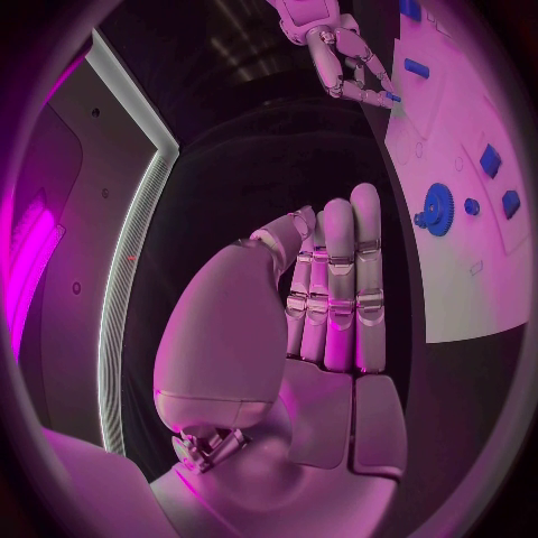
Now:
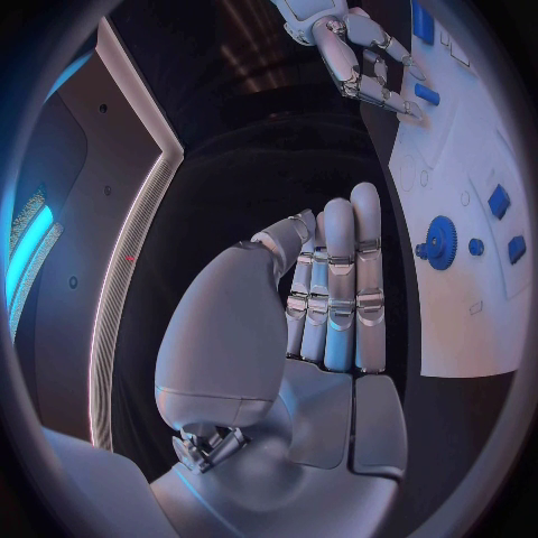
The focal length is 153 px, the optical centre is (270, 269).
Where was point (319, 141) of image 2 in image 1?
[315, 124]
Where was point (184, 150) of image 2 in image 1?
[179, 146]
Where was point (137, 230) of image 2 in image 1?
[137, 229]
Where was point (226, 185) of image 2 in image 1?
[224, 175]
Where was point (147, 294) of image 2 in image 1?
[151, 290]
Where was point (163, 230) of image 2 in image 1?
[163, 226]
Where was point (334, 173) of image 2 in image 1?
[331, 154]
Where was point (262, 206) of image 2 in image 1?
[261, 192]
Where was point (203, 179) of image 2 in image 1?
[200, 172]
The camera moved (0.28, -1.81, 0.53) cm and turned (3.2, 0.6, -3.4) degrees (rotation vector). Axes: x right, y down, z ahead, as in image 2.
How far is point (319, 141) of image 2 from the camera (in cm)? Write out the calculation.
Same point in image 1: (315, 124)
Lens distortion: too large to triangulate
Estimated depth ≈ 68.4 cm
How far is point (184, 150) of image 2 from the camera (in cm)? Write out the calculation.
Same point in image 1: (179, 146)
Lens distortion: too large to triangulate
Estimated depth ≈ 137.0 cm
